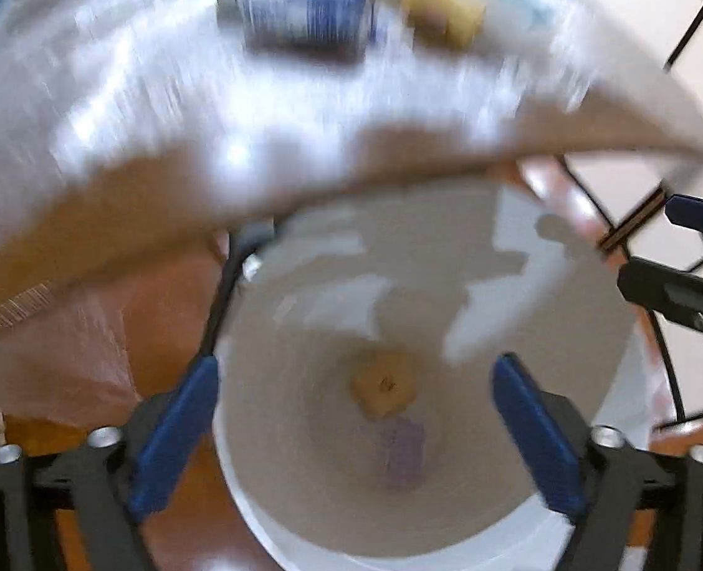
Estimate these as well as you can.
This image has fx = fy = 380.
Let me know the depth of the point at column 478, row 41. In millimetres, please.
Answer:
Depth: 171 millimetres.
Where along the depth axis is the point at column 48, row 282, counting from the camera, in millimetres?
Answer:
Somewhere near 89 millimetres.
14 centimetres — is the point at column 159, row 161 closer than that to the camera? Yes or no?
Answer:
yes
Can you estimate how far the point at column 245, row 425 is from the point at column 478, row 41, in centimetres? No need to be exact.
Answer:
Somewhere around 23 centimetres.
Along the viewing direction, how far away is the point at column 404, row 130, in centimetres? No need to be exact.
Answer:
Approximately 13 centimetres.
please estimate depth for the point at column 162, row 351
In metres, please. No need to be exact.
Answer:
It's about 0.74 metres away.
